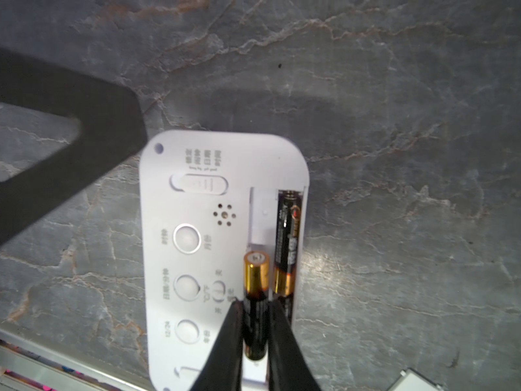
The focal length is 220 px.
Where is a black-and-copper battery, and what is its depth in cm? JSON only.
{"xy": [257, 259], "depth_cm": 8.4}
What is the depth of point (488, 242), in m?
0.125
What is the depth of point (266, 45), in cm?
12.4
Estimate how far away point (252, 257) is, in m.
0.085
